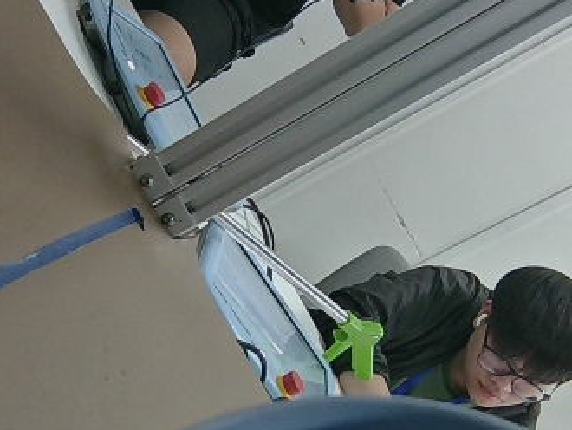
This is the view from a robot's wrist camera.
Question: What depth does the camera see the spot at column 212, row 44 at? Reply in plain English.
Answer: 1485 mm or so.

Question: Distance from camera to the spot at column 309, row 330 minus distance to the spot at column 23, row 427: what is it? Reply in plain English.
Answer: The spot at column 309, row 330 sits 878 mm further back.

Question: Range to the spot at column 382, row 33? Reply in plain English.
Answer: Looks like 554 mm.

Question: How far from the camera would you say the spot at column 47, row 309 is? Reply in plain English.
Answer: Approximately 404 mm.

